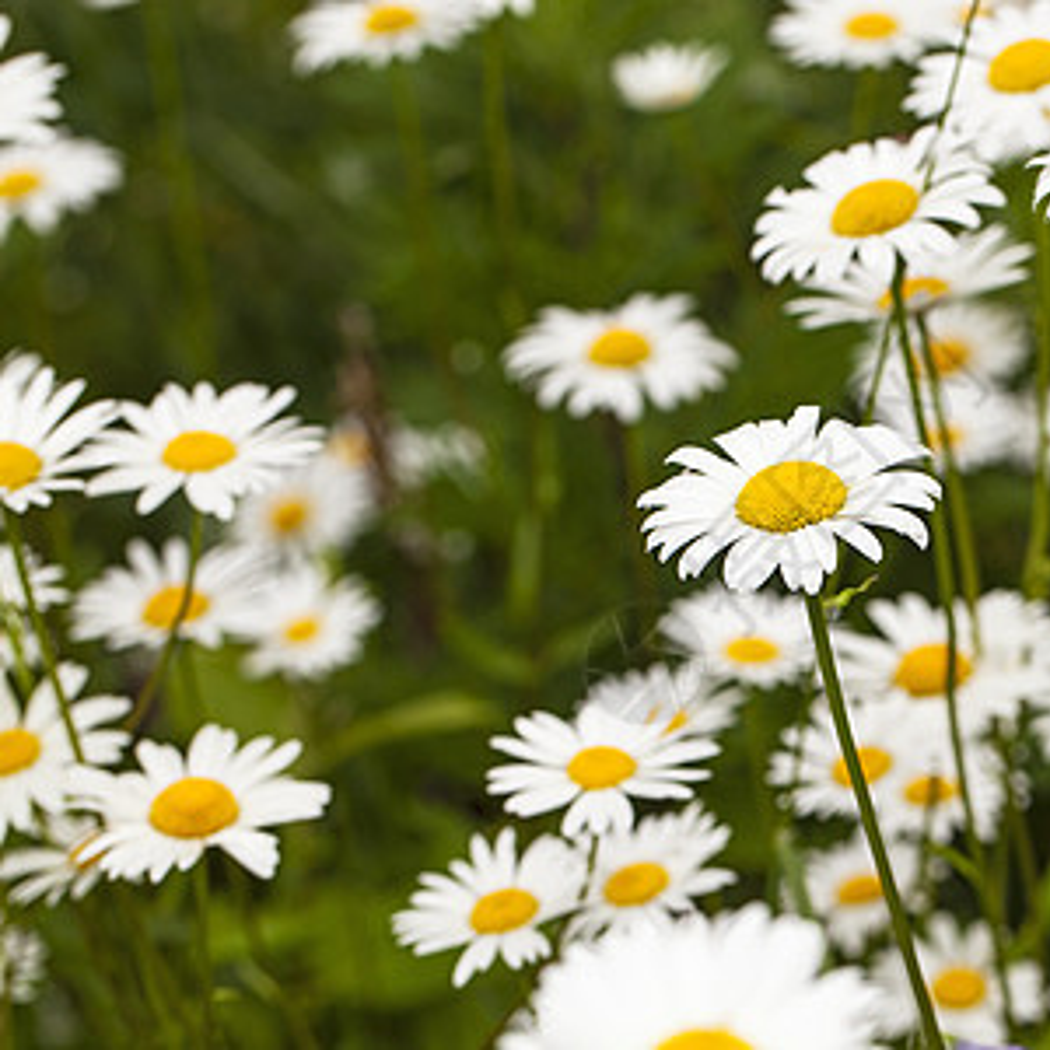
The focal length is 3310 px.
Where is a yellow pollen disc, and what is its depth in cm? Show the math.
Location: (789, 495)
Edges: (733, 509), (845, 484)
Apparent size = √((845 − 733)² + (509 − 484)²) = 115 px
Real size ≈ 1.8 cm
Distance from the camera = focal length × real size / apparent size = 3310 × 1.8 / 115 = 51.8 cm
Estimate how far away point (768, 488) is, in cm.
53.6
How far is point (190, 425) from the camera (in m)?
0.654
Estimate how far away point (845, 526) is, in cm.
52.5
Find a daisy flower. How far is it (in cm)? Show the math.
Location: (789, 498)
Edges: (642, 526), (932, 477)
Apparent size = √((932 − 642)² + (526 − 477)²) = 294 px
Real size ≈ 4.8 cm
Distance from the camera = focal length × real size / apparent size = 3310 × 4.8 / 294 = 54.0 cm
